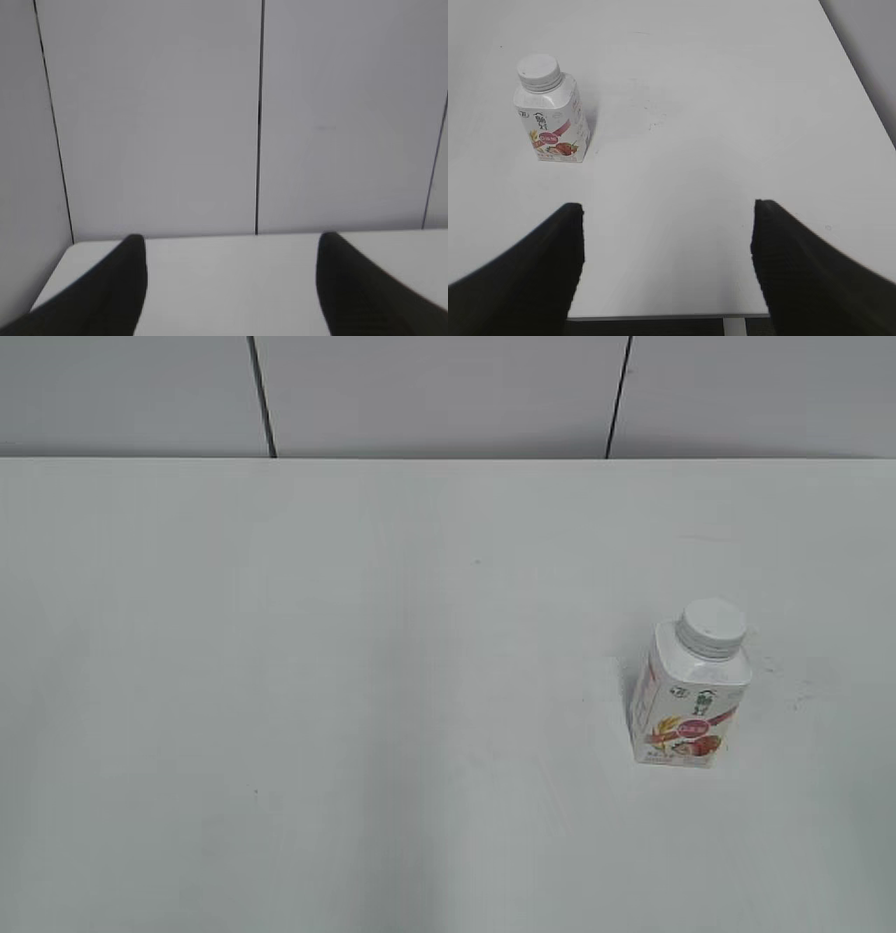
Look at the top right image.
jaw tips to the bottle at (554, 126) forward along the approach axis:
25 centimetres
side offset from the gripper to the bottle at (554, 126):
12 centimetres left
